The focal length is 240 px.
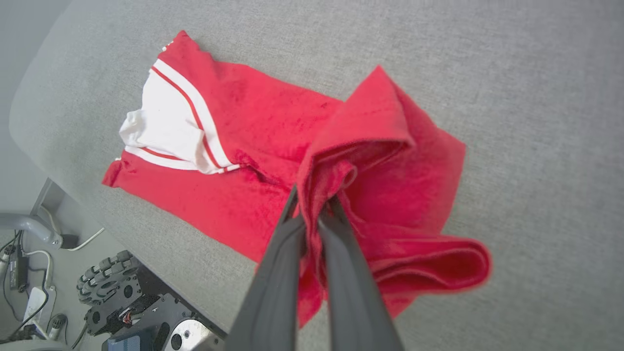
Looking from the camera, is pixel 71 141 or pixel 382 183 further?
pixel 71 141

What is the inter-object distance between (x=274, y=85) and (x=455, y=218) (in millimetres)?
184

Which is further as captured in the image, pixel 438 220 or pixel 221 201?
pixel 221 201

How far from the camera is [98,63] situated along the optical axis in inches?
13.07

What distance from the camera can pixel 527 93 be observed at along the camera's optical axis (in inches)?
6.57

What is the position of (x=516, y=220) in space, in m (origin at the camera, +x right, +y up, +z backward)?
(0.136, -0.031, -0.152)

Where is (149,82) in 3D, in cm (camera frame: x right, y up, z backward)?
(-17.1, 9.6, -25.1)

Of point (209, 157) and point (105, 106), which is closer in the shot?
point (209, 157)

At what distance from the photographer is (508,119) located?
16.6cm

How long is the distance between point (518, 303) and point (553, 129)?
11.9cm

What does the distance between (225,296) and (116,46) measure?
37.2cm

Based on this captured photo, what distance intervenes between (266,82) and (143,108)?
0.460ft

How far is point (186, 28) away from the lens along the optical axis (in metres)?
0.29

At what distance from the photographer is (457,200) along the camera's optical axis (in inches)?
6.43

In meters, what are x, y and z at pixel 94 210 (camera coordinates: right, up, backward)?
(-0.263, -0.046, -0.284)

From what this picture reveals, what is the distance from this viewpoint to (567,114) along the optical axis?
15.7 centimetres

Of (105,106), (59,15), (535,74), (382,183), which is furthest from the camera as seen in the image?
(59,15)

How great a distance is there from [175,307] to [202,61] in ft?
1.53

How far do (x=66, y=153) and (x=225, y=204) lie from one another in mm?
289

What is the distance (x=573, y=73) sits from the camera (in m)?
0.16

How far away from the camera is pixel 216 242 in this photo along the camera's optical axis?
21.8cm

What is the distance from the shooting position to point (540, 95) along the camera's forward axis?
0.16 metres

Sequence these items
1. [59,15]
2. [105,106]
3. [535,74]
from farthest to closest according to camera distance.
[59,15] > [105,106] > [535,74]
